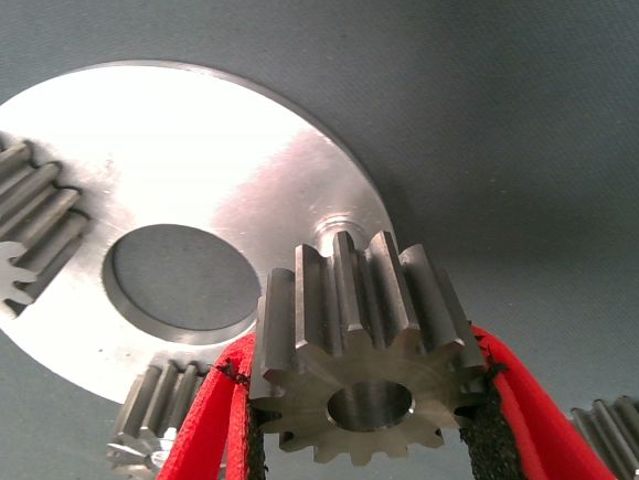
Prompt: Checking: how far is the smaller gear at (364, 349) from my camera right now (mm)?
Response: about 68 mm

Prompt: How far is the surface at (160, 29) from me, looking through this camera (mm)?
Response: about 96 mm

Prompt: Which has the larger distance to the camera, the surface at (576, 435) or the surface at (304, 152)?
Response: the surface at (304, 152)

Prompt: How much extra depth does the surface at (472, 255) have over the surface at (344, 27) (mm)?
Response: about 38 mm

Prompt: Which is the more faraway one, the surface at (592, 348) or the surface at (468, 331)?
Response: the surface at (592, 348)

